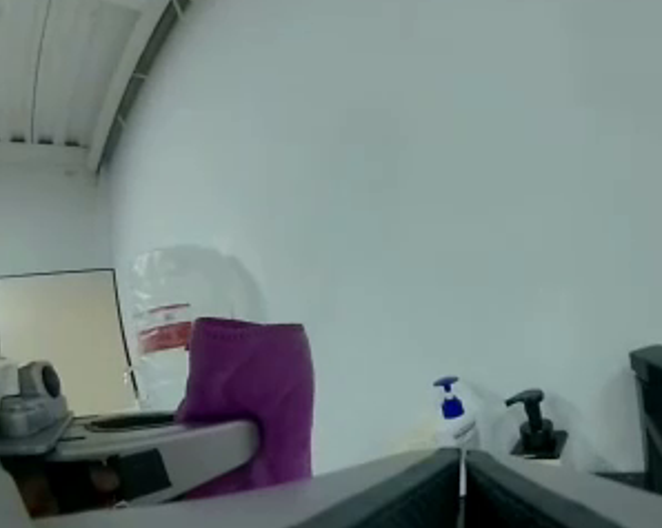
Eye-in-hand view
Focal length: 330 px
nearer the camera, the surface at (325, 245) or the black pump dispenser at (532, 424):
the black pump dispenser at (532, 424)
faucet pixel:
not in view
pixel of the white soap dispenser:
(449, 411)
camera range to the surface at (427, 349):
506mm
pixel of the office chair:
not in frame
